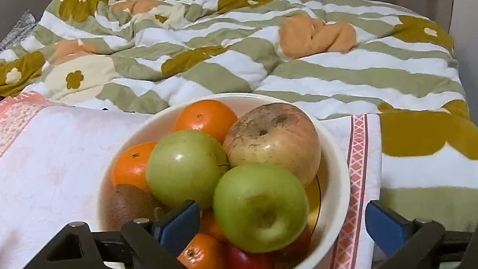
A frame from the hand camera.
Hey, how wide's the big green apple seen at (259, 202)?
5.0 centimeters
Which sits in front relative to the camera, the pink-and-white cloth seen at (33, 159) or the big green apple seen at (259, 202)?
the big green apple
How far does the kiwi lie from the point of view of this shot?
15.9 centimeters
